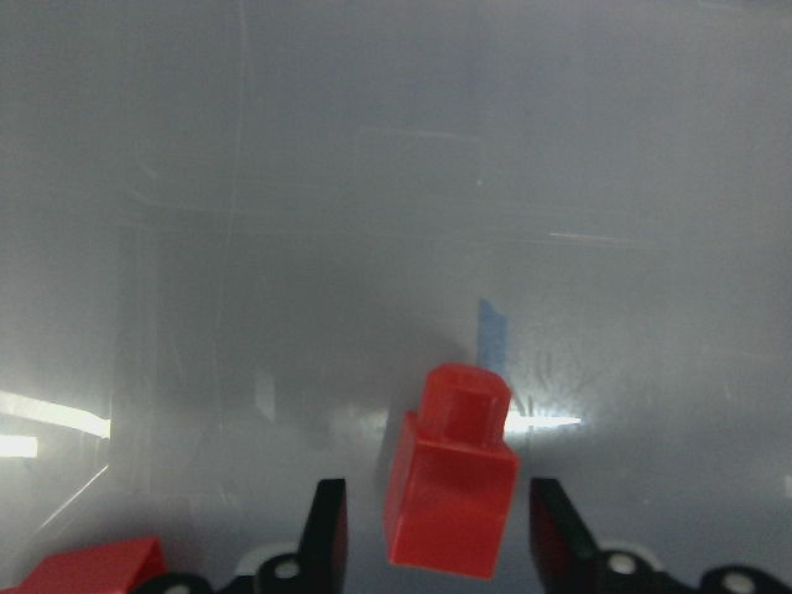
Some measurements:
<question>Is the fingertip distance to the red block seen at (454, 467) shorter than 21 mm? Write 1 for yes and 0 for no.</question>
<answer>1</answer>
